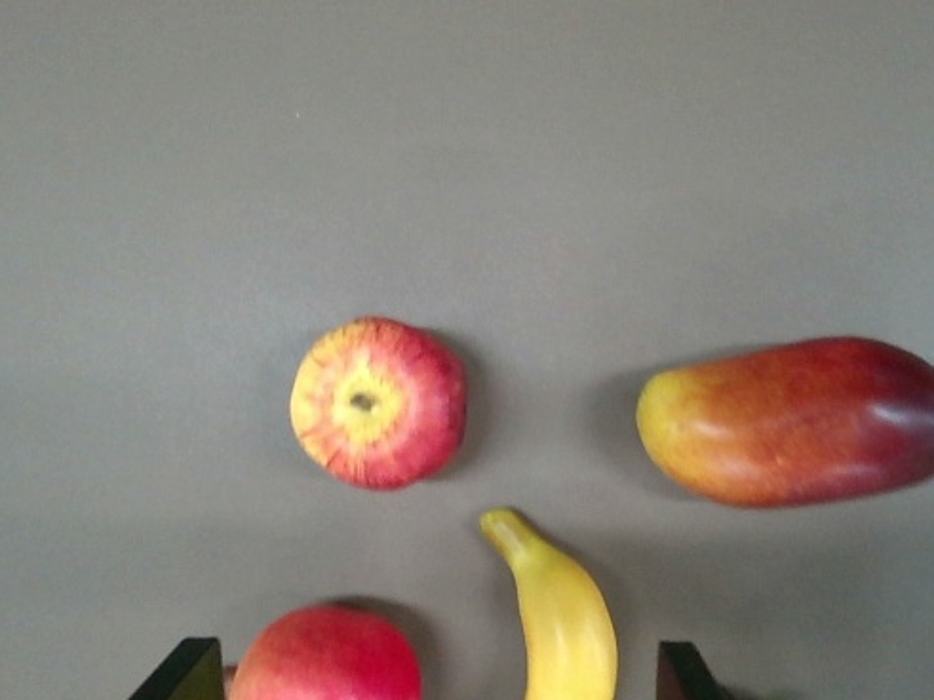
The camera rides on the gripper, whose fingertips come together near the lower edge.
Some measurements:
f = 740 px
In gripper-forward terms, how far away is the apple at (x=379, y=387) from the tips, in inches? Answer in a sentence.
Along the gripper's pointing direction, the apple at (x=379, y=387) lies ahead of the fingertips by 4.9 in.
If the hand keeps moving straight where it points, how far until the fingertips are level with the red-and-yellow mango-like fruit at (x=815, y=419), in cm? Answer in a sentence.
The approach-axis offset between the TCP and the red-and-yellow mango-like fruit at (x=815, y=419) is 11.0 cm.
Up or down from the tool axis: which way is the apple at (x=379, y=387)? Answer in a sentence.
To aim directly at the apple at (x=379, y=387), the end effector must shift, in its own frame, up.
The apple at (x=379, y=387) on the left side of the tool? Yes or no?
yes
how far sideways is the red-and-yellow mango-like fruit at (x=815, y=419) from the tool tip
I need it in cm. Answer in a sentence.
Taken left-right from the claw, the red-and-yellow mango-like fruit at (x=815, y=419) is located 13.1 cm to the right.
